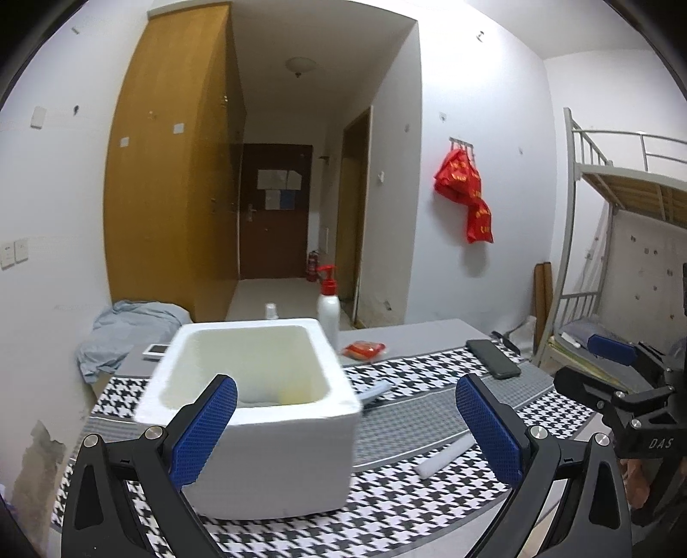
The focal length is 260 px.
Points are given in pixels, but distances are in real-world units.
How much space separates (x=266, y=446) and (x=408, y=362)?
1.402 ft

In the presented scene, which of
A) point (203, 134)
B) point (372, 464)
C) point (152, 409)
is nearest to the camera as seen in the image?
point (152, 409)

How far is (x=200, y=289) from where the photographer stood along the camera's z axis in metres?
1.505

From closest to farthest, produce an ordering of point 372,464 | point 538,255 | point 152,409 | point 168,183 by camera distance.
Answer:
point 152,409 < point 372,464 < point 168,183 < point 538,255

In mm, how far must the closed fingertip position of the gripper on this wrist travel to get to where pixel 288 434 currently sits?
80

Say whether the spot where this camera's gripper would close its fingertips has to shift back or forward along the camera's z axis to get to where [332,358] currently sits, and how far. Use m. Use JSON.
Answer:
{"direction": "forward", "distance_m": 0.116}

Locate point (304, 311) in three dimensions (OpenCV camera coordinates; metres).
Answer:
(-0.438, 0.134, 2.804)

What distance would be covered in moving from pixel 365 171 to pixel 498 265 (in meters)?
1.362

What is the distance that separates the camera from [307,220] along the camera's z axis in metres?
3.857

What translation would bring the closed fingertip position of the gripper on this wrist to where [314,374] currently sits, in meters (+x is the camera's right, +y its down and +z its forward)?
(-0.031, 0.041, 0.129)

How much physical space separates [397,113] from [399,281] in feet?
3.969

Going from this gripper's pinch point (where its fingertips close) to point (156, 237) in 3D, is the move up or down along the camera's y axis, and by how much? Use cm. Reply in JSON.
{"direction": "up", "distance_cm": 37.1}

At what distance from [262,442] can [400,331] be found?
56.8 cm

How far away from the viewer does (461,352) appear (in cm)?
59.1

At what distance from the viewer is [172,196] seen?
111.0 centimetres

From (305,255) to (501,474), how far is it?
4.081 metres

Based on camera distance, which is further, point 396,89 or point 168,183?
point 396,89

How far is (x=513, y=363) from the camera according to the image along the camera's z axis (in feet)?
1.676

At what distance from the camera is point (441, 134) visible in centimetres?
131.4

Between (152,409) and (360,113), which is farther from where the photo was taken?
(360,113)

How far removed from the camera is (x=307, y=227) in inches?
153.20

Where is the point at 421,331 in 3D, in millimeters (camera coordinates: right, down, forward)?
(208, 88, 699)

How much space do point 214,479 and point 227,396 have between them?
5.40 inches

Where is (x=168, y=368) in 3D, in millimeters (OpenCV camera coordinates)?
(-164, 64, 198)

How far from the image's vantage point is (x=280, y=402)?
1.106ft

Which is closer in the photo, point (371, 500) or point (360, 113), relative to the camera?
point (371, 500)

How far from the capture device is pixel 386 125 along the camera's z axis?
66.08 inches
